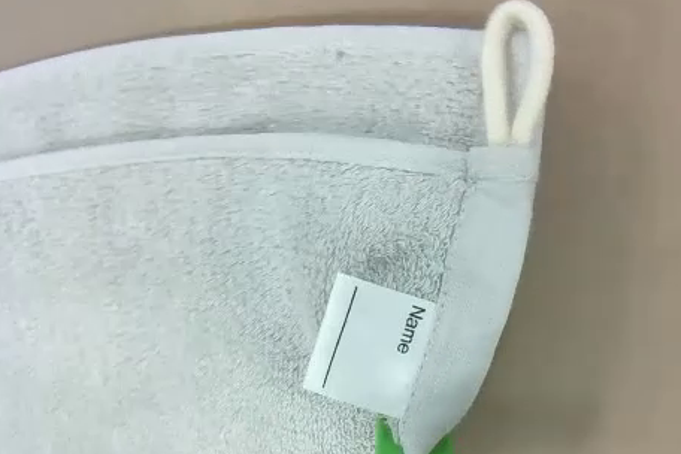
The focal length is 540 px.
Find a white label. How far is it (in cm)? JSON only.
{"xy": [377, 327], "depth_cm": 15.3}
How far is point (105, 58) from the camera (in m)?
0.141
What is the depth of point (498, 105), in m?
0.130
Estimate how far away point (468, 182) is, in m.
0.144
